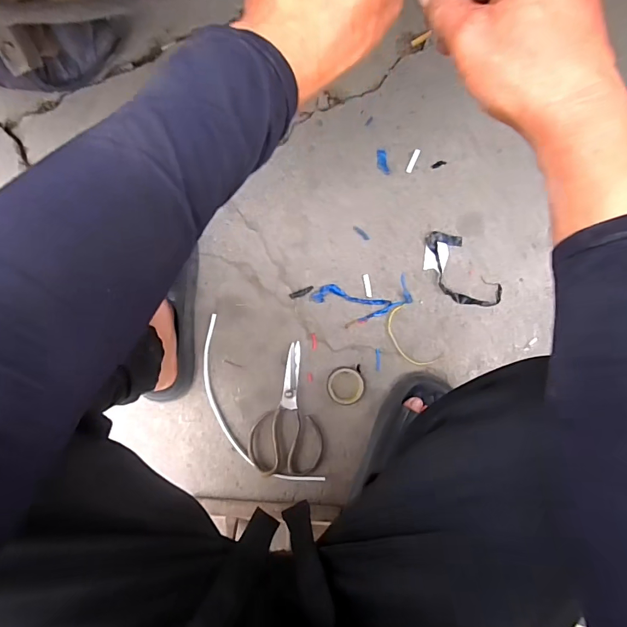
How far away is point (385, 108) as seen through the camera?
25.82 inches

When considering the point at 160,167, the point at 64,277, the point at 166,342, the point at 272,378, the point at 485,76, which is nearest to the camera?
the point at 64,277

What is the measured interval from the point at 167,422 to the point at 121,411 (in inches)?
2.89

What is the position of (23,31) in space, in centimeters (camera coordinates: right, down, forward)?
(-31.7, -30.7, 46.3)

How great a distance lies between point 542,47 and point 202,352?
0.560 m

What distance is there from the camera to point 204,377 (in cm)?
64.5

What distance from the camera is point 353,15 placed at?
0.218m

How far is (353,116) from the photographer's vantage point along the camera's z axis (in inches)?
26.18

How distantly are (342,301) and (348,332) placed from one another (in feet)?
0.164

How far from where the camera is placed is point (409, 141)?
0.651 metres

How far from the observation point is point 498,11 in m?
0.212

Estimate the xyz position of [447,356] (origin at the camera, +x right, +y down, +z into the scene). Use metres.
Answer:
(0.209, 0.069, 0.643)

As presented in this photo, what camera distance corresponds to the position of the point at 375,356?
2.119 feet

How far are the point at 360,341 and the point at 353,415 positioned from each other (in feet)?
0.390

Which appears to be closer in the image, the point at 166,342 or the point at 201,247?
the point at 166,342

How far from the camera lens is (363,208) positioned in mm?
659

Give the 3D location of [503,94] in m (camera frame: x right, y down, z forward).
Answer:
(0.098, -0.113, 0.219)

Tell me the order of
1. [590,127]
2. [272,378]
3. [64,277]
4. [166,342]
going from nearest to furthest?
[64,277]
[590,127]
[166,342]
[272,378]

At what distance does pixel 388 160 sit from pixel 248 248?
26.0cm

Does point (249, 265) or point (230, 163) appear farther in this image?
point (249, 265)

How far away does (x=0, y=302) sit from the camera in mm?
139

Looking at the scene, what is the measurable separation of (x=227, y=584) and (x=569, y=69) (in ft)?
1.385

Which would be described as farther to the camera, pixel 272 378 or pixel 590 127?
pixel 272 378
